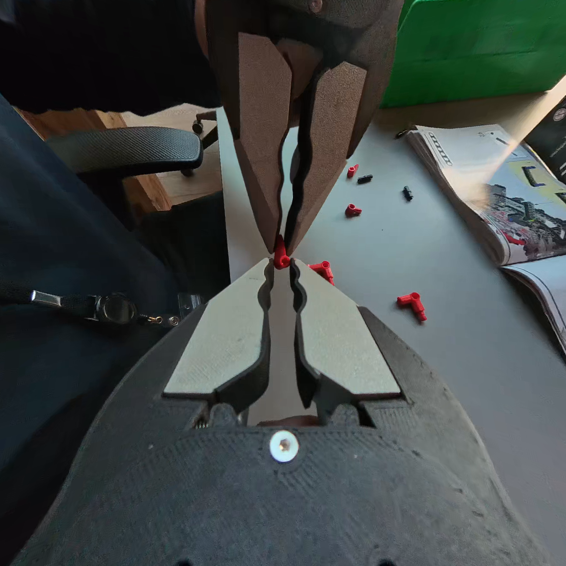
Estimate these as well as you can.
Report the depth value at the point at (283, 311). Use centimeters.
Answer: 19.4 cm
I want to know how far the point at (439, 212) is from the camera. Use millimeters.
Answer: 242 mm
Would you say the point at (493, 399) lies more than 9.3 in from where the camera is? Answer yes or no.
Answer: No
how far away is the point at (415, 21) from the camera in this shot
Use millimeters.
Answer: 244 mm
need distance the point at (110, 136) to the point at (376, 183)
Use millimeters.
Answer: 373 mm
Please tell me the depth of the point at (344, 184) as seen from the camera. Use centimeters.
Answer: 26.2 cm
